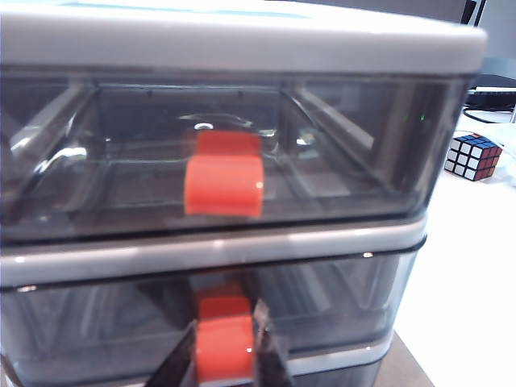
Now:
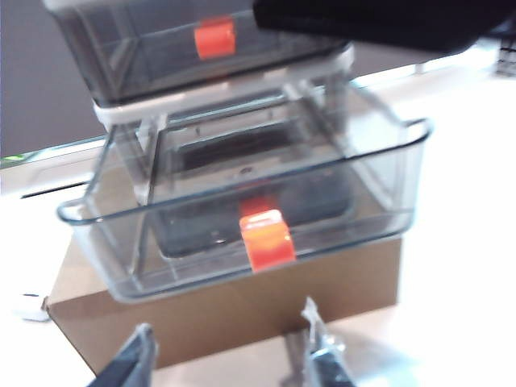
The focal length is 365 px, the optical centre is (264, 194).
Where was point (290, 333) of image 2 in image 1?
out of view
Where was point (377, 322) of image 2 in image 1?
out of view
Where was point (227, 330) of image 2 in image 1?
out of view
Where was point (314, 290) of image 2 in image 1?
out of view
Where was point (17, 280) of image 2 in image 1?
out of view
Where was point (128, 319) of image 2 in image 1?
out of view
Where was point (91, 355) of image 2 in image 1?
out of view
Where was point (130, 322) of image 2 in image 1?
out of view
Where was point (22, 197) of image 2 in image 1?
out of view
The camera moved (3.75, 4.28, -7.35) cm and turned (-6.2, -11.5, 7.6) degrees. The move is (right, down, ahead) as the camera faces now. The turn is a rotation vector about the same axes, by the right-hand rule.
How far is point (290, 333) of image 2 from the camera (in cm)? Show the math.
Match in image 1: out of view, so can't triangulate
Estimated depth ≈ 28.9 cm
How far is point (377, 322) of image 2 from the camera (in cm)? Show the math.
Match in image 1: out of view, so can't triangulate
Estimated depth ≈ 29.0 cm
